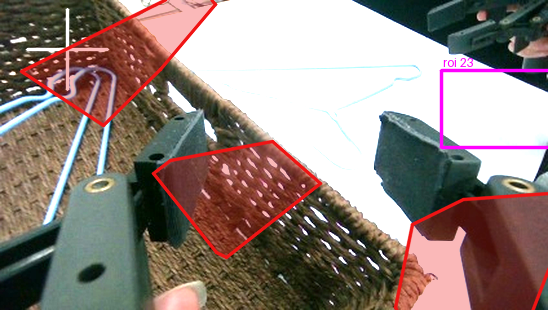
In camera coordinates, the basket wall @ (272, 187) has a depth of 0.18 metres.
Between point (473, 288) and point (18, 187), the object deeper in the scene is point (18, 187).
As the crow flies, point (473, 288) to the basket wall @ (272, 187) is 0.12 metres.
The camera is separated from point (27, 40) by 0.28 metres.
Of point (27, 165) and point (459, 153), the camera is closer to point (459, 153).
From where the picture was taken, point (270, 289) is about 0.22 metres away.
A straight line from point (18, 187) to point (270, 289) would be 0.23 metres long.
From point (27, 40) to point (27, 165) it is 0.13 metres.
